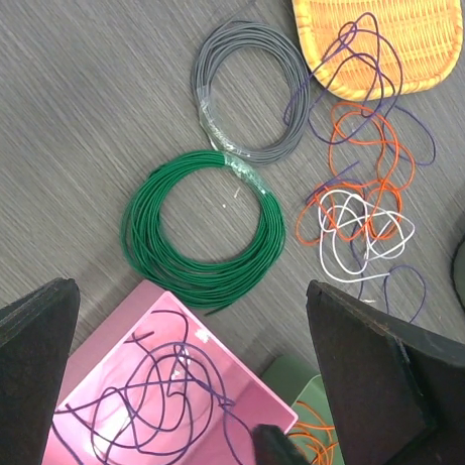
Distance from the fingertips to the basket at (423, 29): 418mm.
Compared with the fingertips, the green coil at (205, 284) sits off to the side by 8mm to the right.
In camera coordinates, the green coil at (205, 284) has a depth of 341mm.
